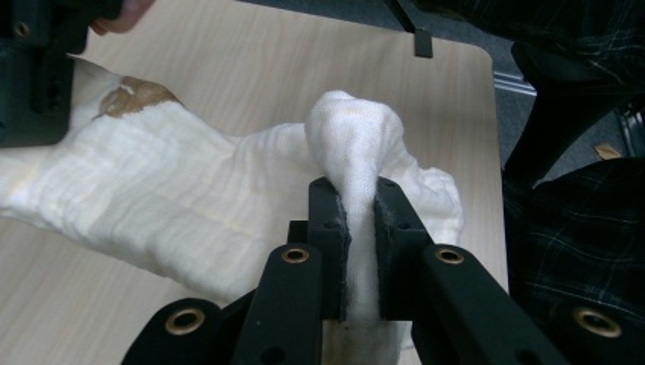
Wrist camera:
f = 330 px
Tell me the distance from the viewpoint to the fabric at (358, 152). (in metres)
0.104 m
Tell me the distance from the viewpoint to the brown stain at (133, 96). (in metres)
0.141 m
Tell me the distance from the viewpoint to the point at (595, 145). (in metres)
1.251 m
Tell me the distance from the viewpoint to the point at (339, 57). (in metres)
0.381 m
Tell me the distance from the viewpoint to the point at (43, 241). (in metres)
0.260 m
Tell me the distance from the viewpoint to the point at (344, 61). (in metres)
0.378 m
